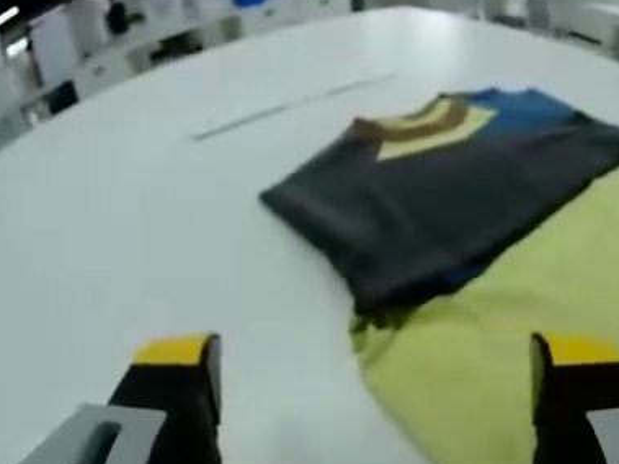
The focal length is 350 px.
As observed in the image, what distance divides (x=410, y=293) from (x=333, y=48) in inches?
22.67

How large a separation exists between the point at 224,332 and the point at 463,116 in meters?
0.289

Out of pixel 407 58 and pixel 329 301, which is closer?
pixel 329 301

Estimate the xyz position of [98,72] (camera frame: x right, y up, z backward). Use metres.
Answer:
(-1.333, 0.887, -1.666)

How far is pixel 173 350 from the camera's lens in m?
0.100

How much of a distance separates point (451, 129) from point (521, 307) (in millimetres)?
196

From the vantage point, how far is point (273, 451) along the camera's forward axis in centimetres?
13.4

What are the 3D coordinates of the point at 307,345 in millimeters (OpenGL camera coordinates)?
(-2, -58, -172)

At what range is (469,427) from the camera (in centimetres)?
12.0

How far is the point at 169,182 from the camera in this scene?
0.325 metres

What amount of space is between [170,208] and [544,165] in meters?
0.316

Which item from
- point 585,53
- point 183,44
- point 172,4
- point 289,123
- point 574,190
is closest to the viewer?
point 574,190

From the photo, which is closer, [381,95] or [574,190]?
[574,190]

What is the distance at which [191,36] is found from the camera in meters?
3.974

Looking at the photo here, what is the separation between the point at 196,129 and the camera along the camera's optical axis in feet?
1.333

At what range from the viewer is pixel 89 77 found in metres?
1.646

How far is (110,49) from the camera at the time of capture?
180.4 cm
